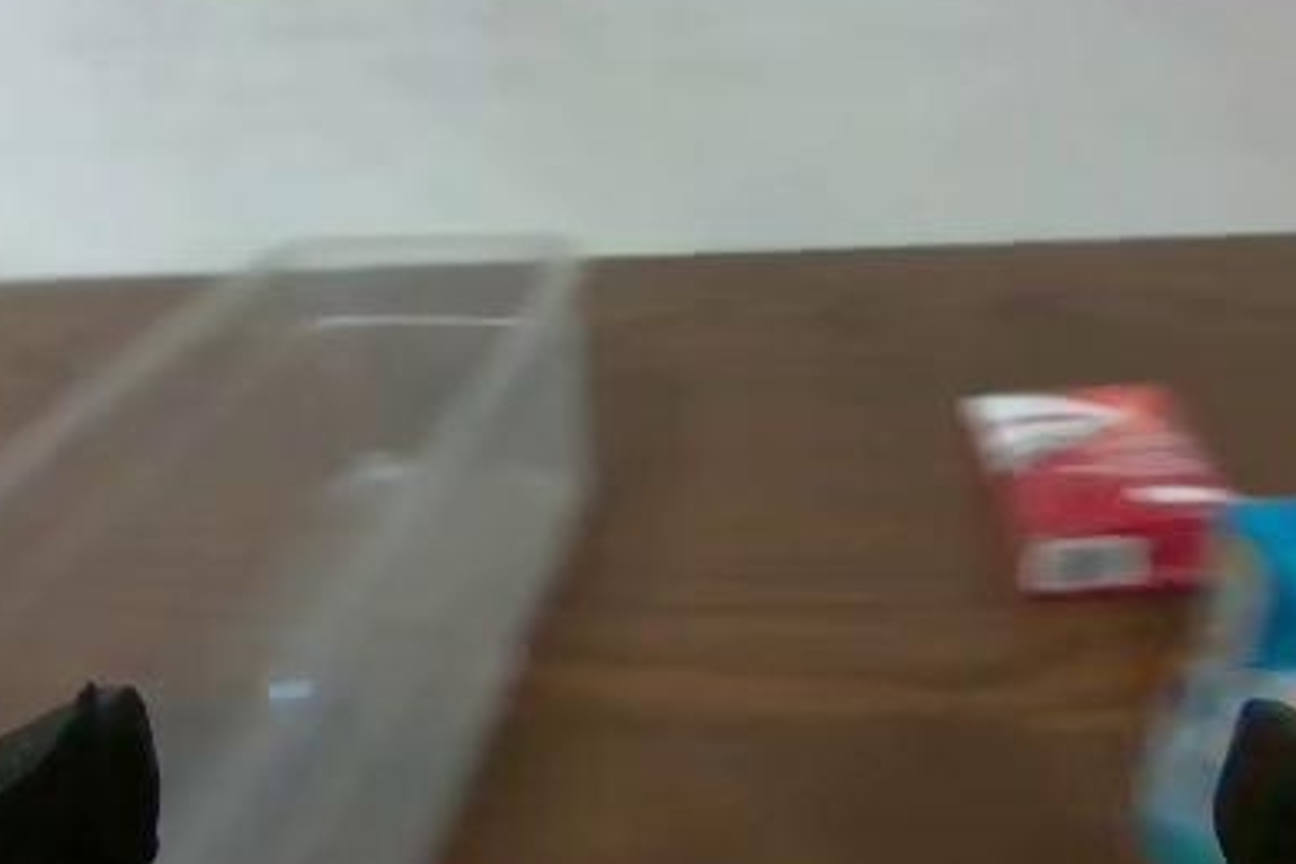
Input: If you swept your gaze across the photo from one side edge to the other, which edge, left or right, should you start from to reach the red box seen at (1094, 490) as late as possible?
Output: Left
Input: If this photo were printed on thin paper and viewed from the front, which side would the red box seen at (1094, 490) be on, right or left?
Output: Right
